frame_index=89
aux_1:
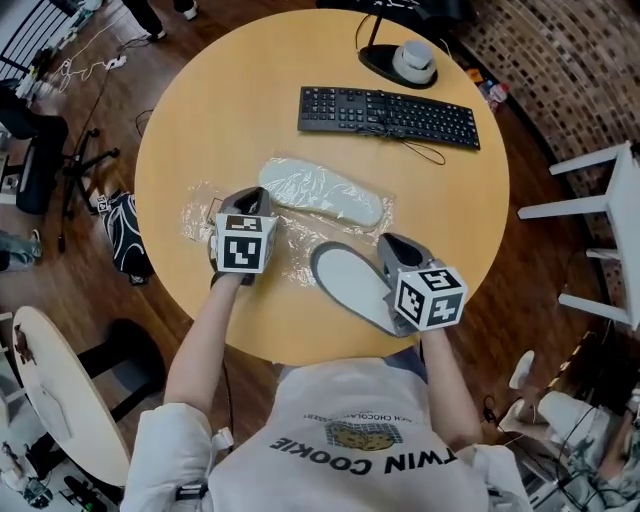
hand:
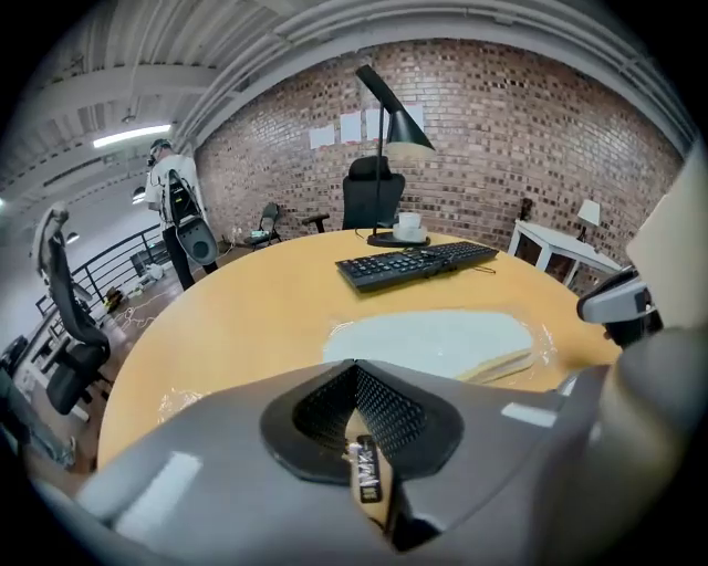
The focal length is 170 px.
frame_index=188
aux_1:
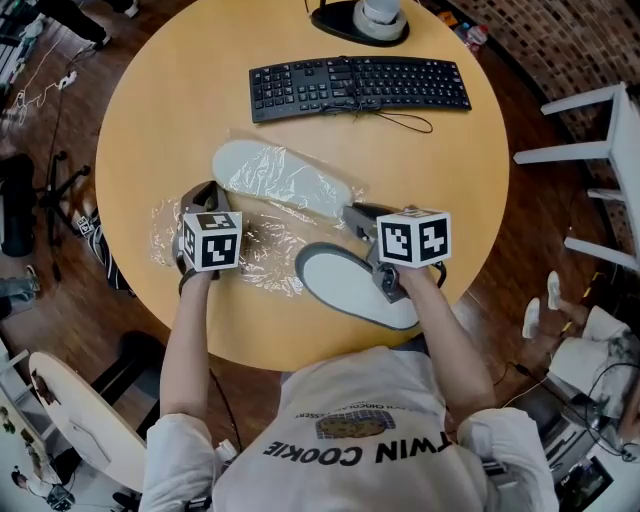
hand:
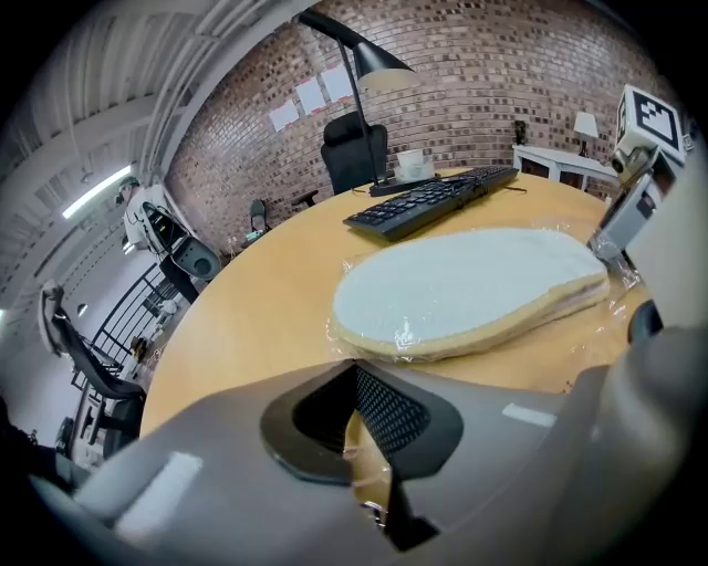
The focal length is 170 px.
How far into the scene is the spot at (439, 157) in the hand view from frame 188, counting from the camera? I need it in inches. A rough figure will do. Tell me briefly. 43 in from the camera.
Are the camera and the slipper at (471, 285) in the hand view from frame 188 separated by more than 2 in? Yes.
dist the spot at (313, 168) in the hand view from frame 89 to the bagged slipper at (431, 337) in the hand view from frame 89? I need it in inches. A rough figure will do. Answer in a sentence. My estimate is 81 in.
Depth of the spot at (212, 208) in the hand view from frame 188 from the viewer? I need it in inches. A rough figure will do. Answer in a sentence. I'd say 92 in.
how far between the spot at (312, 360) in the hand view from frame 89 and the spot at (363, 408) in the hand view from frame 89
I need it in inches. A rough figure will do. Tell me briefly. Approximately 4 in.
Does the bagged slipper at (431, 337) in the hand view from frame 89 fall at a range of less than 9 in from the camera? Yes.
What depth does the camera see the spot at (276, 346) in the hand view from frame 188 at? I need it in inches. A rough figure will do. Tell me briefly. Roughly 6 in from the viewpoint.
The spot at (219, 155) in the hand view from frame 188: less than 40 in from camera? No.
